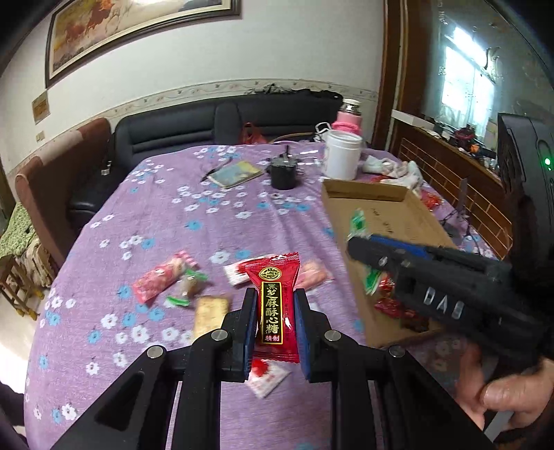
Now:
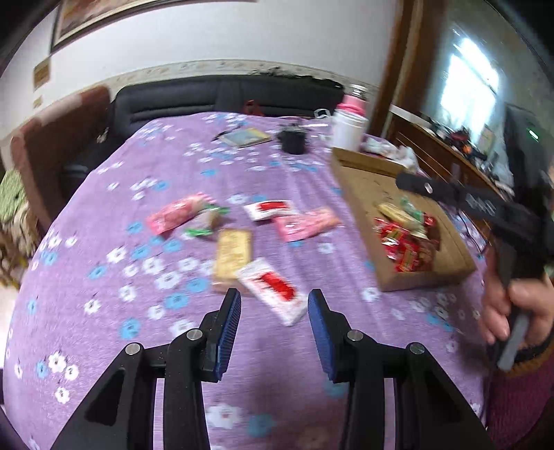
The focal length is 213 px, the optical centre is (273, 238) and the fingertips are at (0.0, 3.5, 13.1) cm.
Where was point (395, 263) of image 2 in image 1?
[386, 316]
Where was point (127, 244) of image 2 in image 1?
[117, 310]
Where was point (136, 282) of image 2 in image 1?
[126, 349]
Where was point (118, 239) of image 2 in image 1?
[110, 303]
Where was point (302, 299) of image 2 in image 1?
[274, 374]
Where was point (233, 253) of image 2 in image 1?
[210, 325]
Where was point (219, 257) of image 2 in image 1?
[196, 328]
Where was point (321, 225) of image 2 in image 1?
[305, 283]
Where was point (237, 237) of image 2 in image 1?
[214, 307]
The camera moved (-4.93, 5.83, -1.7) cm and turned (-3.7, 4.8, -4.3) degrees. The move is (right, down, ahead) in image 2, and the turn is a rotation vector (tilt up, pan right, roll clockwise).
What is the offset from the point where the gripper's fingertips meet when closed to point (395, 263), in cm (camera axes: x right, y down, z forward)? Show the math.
Same point in image 1: (386, 316)
Lens distortion: too large to triangulate
Depth by eye ≈ 24.6 cm
Right of the camera ≈ 16.0 cm
Down from the camera ≈ 3.2 cm
Offset = (right, down, depth) − fingertips = (16.0, 3.2, 24.6) − (0.0, 3.5, 13.1) = (16.0, -0.3, 11.5) cm
Between the fingers? no
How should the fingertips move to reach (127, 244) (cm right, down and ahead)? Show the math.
Same point in image 1: (117, 310)
Lens distortion: too large to triangulate
Depth by eye ≈ 21.9 cm
Right of the camera ≈ -18.2 cm
Down from the camera ≈ 0.7 cm
Offset = (right, down, depth) − fingertips = (-18.2, 0.7, 21.9) − (0.0, 3.5, 13.1) = (-18.2, -2.8, 8.8) cm
Between the fingers? no
